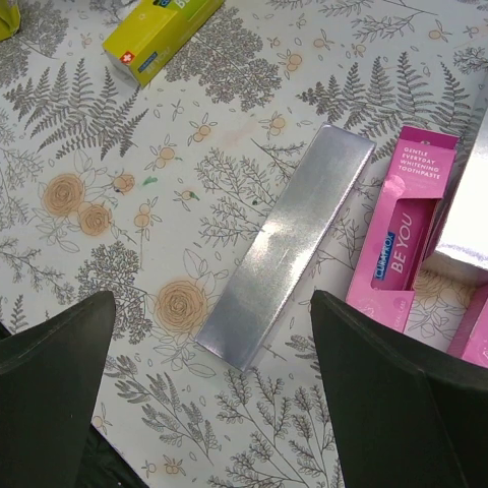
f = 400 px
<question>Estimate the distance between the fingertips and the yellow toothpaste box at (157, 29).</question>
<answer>The distance from the fingertips to the yellow toothpaste box at (157, 29) is 27.1 cm.</answer>
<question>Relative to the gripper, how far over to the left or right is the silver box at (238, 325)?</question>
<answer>The side-to-side move that centers the gripper on the silver box at (238, 325) is 1.6 cm to the right.</answer>
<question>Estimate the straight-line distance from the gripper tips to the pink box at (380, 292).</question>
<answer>The distance separating the pink box at (380, 292) from the fingertips is 13.7 cm.</answer>
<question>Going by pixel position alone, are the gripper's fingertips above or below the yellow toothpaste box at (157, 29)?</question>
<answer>The gripper's fingertips appear below the yellow toothpaste box at (157, 29) in the picture.</answer>
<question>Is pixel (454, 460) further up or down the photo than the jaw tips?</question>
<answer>In the photo, pixel (454, 460) appears further down.</answer>
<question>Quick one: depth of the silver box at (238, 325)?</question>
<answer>The camera sees the silver box at (238, 325) at a depth of 24.3 cm.</answer>
